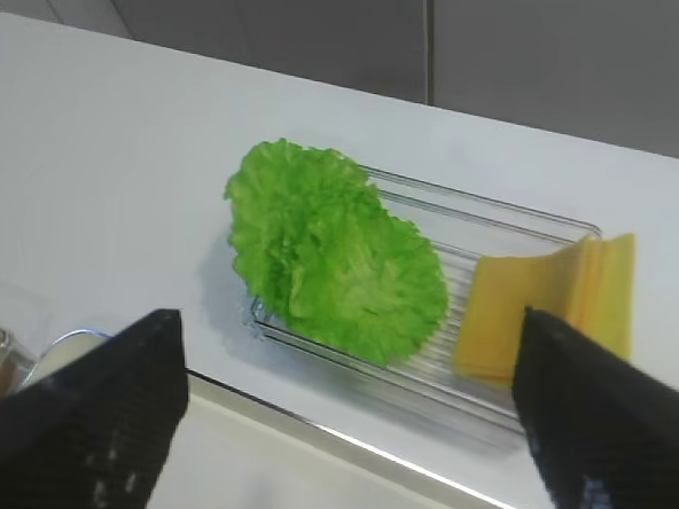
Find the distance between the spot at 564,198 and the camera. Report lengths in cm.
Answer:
Roughly 43.9 cm from the viewpoint.
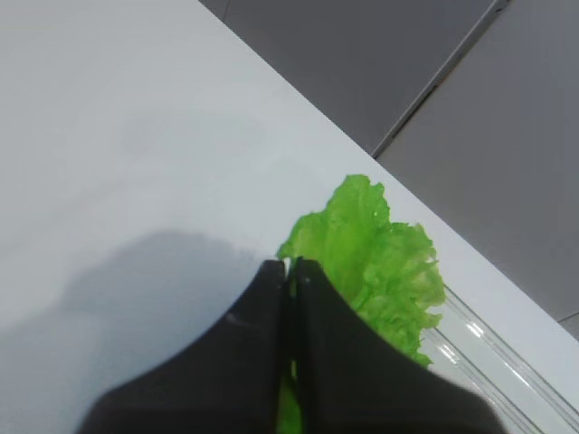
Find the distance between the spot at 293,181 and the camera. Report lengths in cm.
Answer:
Roughly 29.7 cm from the viewpoint.
